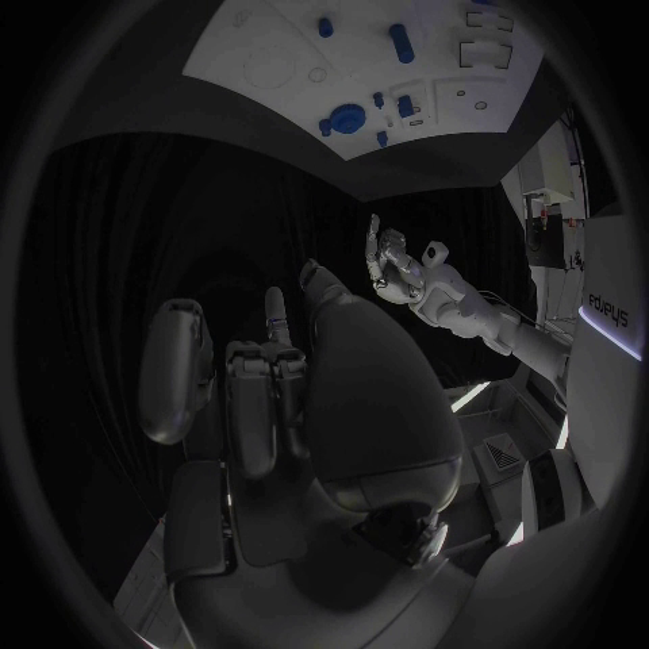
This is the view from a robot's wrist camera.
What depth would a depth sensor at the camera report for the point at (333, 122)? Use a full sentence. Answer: Looking through the camera, the point at (333, 122) is about 23.1 cm away.
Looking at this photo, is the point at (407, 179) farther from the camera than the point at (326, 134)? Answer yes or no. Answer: yes
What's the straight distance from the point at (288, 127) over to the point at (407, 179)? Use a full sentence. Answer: The point at (288, 127) and the point at (407, 179) are 47.1 cm apart.
